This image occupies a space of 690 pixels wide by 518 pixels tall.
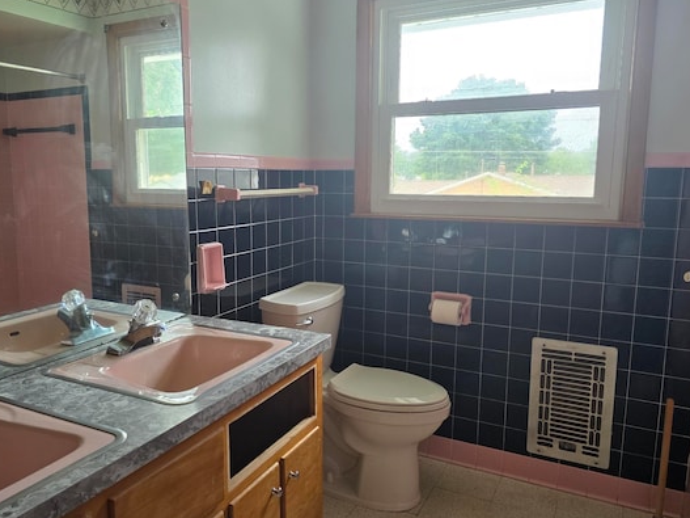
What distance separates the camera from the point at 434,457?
266 cm

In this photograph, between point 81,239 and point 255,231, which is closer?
point 81,239

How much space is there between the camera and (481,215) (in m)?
2.45

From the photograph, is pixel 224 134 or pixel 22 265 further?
pixel 224 134

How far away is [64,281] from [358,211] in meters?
1.46

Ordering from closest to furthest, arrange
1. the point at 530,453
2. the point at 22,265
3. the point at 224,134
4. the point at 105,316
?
the point at 22,265 < the point at 105,316 < the point at 224,134 < the point at 530,453

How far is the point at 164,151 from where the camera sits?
182 cm

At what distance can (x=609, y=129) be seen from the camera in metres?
2.23

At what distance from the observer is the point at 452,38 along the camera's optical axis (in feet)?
8.06

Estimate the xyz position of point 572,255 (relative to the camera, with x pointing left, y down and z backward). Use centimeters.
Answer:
(-92, -2, -231)

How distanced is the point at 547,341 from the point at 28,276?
1.96m

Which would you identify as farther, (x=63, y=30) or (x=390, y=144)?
(x=390, y=144)

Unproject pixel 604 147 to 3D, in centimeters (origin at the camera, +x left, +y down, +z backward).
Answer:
(-102, -44, -224)

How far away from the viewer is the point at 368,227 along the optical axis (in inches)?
105

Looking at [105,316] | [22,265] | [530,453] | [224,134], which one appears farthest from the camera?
[530,453]

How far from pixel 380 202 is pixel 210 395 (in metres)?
1.61

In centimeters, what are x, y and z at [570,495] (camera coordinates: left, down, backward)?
(-94, 99, -240)

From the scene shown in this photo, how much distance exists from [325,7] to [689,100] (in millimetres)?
1562

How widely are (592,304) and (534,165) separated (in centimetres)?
61

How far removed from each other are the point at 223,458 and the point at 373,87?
6.17 ft

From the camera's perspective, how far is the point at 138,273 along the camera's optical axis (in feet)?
5.82

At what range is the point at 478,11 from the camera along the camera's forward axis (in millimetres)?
2387

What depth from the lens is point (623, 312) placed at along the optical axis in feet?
7.42
